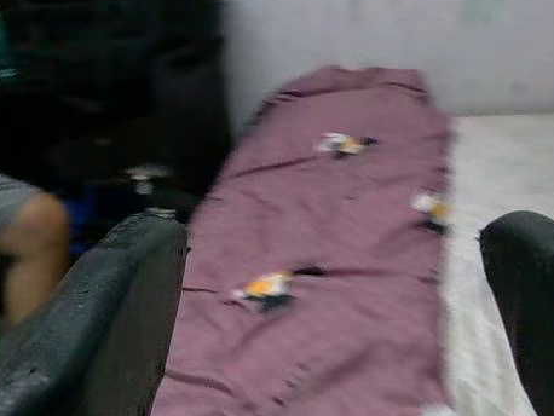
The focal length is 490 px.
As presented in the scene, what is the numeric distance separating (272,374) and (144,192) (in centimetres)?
75.8

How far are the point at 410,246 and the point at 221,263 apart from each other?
296 mm

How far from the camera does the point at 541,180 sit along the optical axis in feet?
2.919

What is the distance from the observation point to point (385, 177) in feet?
3.043

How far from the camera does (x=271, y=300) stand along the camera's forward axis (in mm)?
678

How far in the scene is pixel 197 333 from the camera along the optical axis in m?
0.659

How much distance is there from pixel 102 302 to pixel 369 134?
1.073 metres

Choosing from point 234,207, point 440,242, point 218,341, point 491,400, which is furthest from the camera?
point 234,207

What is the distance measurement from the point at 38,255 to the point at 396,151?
740 mm

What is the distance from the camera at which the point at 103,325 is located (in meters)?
0.064

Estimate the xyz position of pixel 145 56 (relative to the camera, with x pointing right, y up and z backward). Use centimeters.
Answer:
(-26.6, 30.9, -101.4)

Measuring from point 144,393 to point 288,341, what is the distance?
0.539 m

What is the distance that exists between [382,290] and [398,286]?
0.95 inches

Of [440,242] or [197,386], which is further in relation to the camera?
[440,242]

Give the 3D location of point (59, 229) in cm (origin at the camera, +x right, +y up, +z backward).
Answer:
(-42.2, -4.1, -98.4)

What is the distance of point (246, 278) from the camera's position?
0.741m

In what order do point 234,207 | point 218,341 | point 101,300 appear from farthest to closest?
point 234,207, point 218,341, point 101,300

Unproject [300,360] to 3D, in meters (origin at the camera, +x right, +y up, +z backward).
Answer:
(0.027, -0.174, -0.564)

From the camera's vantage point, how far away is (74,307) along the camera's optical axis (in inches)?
2.57

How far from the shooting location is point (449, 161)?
0.989 m

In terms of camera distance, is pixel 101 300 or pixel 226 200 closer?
pixel 101 300

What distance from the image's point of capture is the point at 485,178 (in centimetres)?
93.3

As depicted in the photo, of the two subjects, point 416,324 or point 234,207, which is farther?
point 234,207
